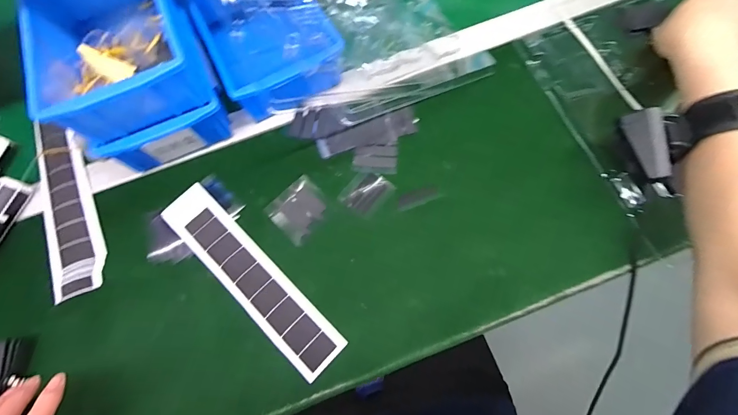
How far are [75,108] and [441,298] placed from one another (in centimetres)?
37.2

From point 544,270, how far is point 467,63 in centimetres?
26.3

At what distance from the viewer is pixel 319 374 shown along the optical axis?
0.32 metres

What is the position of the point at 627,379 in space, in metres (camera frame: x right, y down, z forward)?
(0.331, 0.221, 0.441)

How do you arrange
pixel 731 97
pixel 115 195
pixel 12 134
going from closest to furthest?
pixel 731 97 → pixel 115 195 → pixel 12 134

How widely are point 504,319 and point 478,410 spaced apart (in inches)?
8.89

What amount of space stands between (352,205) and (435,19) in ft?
0.88

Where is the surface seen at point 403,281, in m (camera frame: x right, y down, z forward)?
(0.035, 0.076, 0.349)

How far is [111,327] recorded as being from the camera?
34.3cm

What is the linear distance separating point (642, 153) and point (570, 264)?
0.12 meters

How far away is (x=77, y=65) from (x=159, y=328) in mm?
295

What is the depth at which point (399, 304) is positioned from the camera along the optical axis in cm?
34.3

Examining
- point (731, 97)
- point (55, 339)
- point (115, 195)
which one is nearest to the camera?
point (731, 97)

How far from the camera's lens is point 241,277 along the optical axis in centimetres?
35.4

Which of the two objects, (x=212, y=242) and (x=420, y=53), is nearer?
(x=212, y=242)

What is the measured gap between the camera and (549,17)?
454 millimetres

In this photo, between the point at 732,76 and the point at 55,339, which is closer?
the point at 732,76

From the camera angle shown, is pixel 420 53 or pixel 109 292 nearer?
pixel 109 292

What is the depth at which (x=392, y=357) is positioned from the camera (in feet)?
1.07

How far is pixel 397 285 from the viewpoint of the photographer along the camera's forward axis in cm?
34.8

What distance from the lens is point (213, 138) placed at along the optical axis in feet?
1.31

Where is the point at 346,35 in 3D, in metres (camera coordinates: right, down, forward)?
(-0.026, -0.193, 0.382)

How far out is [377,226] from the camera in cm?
37.0
